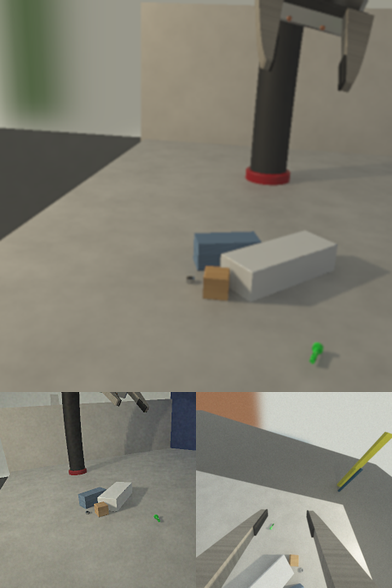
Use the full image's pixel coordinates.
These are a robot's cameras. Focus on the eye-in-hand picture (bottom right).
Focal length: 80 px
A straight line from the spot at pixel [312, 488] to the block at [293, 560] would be 1.51 m long.
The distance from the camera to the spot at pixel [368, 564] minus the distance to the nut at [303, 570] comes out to 0.72 m.
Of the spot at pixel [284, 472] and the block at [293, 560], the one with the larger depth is the spot at pixel [284, 472].
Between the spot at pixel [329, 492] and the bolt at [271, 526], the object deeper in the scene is the spot at pixel [329, 492].
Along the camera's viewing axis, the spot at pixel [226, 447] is 1.90 m out.
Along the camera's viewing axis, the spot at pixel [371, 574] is 0.90 m out.
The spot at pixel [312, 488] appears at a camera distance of 1.66 m.
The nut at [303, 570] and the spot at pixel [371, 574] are 1.34 m apart.
